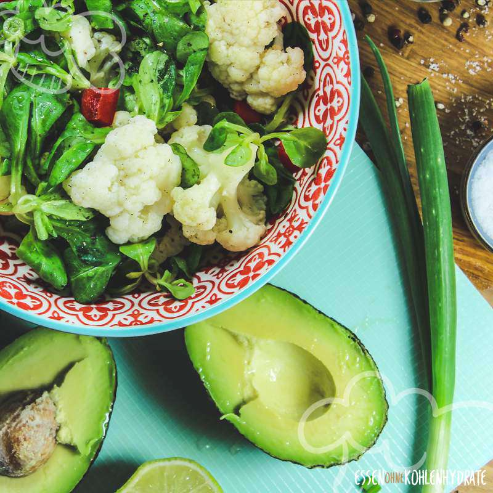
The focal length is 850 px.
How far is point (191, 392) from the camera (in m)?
0.47
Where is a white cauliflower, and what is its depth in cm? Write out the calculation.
Pixel: (129, 180)
Opposite edges: (114, 242), (145, 116)
Size in the image = √((145 - 114)² + (242 - 116)²) = 130 px
Physical size ≈ 5.8 cm
Distance = focal length · physical size / size in the image = 850 · 5.8 / 130 = 37.9 cm
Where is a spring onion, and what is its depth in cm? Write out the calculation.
Pixel: (399, 197)
Opposite edges: (367, 37), (429, 382)
Size in the image = √((429 - 367)² + (382 - 37)²) = 351 px
Physical size ≈ 19.3 cm
Distance = focal length · physical size / size in the image = 850 · 19.3 / 351 = 46.7 cm
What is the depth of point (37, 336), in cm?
43.0
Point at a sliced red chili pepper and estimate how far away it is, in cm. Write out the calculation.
Pixel: (100, 105)
Opposite edges: (95, 125), (104, 87)
Size in the image = √((104 - 95)² + (125 - 87)²) = 39 px
Physical size ≈ 1.7 cm
Distance = focal length · physical size / size in the image = 850 · 1.7 / 39 = 37.1 cm
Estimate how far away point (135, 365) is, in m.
0.47
